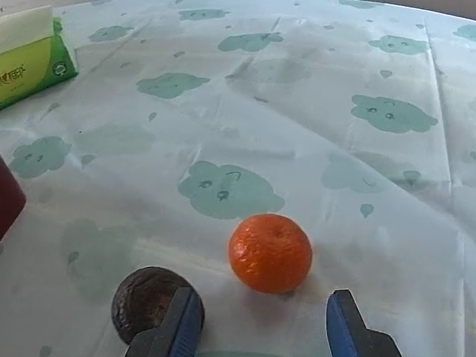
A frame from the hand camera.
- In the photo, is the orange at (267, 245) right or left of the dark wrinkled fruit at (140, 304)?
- right
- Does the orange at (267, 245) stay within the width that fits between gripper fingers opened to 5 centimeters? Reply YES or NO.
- YES
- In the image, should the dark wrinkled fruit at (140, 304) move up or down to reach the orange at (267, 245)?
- up
